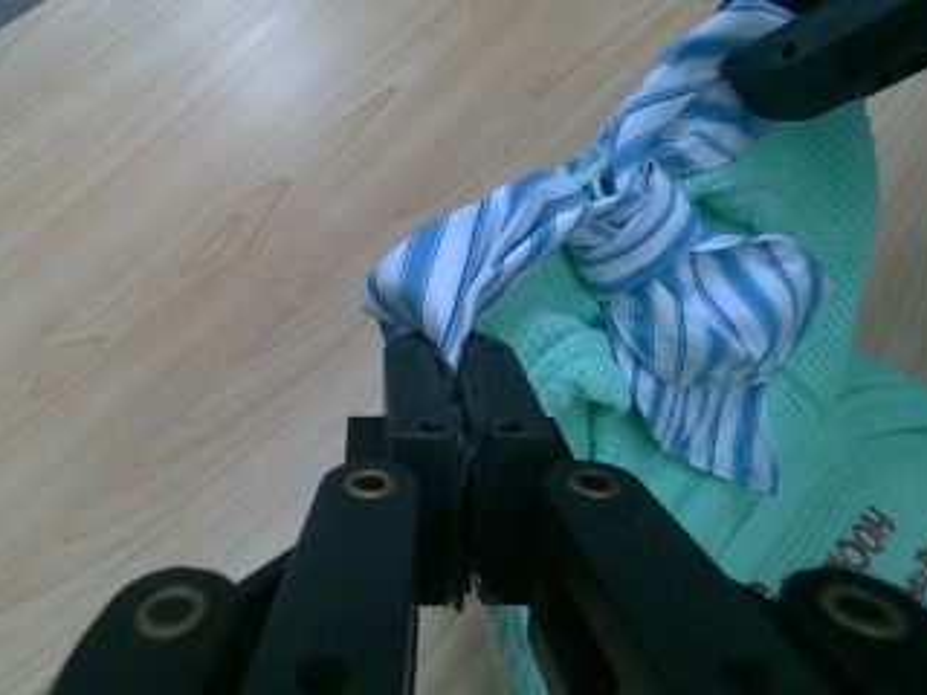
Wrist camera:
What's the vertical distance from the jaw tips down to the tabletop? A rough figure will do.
I'd estimate 10 cm.

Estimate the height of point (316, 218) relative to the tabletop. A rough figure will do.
It's 0 cm up.

